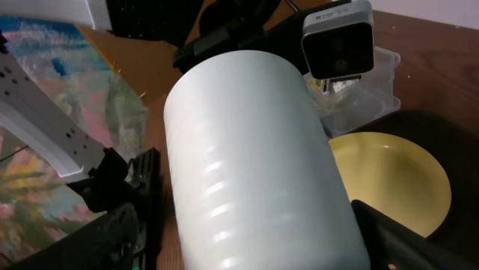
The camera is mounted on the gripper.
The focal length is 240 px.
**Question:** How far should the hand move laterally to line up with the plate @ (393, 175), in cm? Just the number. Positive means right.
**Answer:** 21.6

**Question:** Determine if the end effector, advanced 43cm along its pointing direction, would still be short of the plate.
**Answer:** No

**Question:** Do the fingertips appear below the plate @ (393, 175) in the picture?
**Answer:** Yes

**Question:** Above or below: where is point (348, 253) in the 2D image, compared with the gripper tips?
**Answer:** Below

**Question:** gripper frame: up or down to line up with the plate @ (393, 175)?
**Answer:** down

